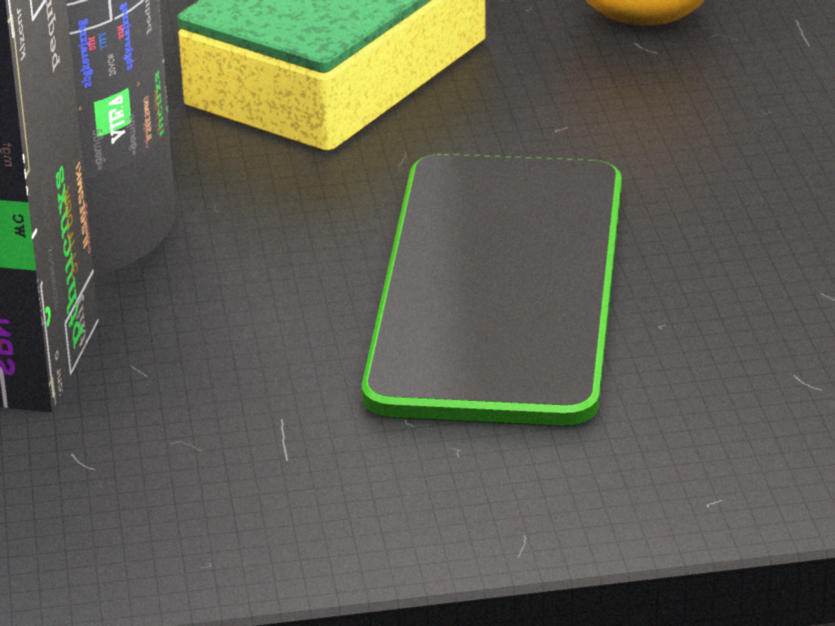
<question>How far away from the viewer does the phone at pixel (497,292) sit?
A) 206.7 cm
B) 96.6 cm</question>
<answer>B) 96.6 cm</answer>
<question>If I'm looking through this camera, how far away is the spot at (292,104)?
A) 62.9 cm
B) 106.0 cm</question>
<answer>B) 106.0 cm</answer>
<question>distance from camera to the spot at (137,82)?
A) 97.0 cm
B) 54.8 cm</question>
<answer>A) 97.0 cm</answer>
<question>Range to the spot at (164,19)?
A) 115.9 cm
B) 195.1 cm
C) 68.8 cm
D) 40.8 cm</question>
<answer>A) 115.9 cm</answer>
<question>Using depth, how far is the phone at pixel (497,292) from the spot at (164,19)?
A) 26.0 cm
B) 54.5 cm</question>
<answer>A) 26.0 cm</answer>
<question>What's the depth of the spot at (167,56) in this frame?
A) 113.1 cm
B) 342.6 cm
C) 196.9 cm</question>
<answer>A) 113.1 cm</answer>
<question>Looking at this photo, what's the depth of the spot at (753,177)?
A) 221.9 cm
B) 104.3 cm
C) 152.1 cm
D) 71.5 cm</question>
<answer>B) 104.3 cm</answer>
<question>Let me know the depth of the spot at (31,276).
A) 9.3 cm
B) 89.6 cm
C) 42.0 cm
D) 19.7 cm</question>
<answer>B) 89.6 cm</answer>
